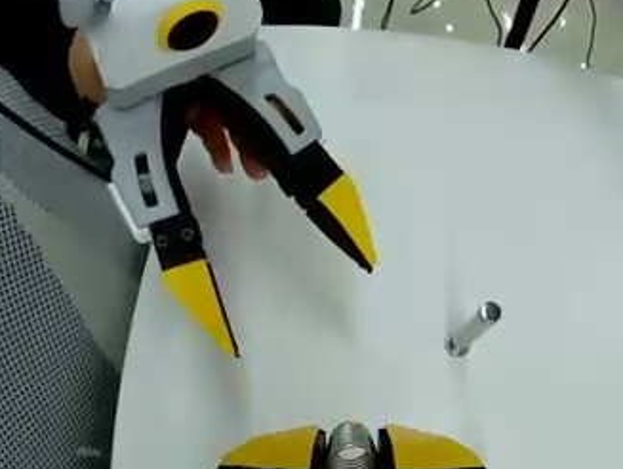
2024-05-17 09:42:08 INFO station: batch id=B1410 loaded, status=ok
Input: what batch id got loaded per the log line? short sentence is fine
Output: The batch id is B1410.
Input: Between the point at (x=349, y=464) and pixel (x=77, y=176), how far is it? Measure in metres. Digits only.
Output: 0.25
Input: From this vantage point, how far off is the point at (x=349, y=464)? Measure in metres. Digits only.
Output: 0.10
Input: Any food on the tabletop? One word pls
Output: No
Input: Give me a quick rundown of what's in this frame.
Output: A grey and white gripper with yellow-tipped fingers reaches in from the upper left over a white table, with a person's fingers visible behind it. A small shiny metal cylinder stands on the table to the right, and at the bottom edge two yellow fingertips hold a ridged metal part. There's grey mesh on the left and some cables on the floor at the top.
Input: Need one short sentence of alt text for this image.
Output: Two yellow-tipped grippers over a white table with a small metal cylinder standing on it.
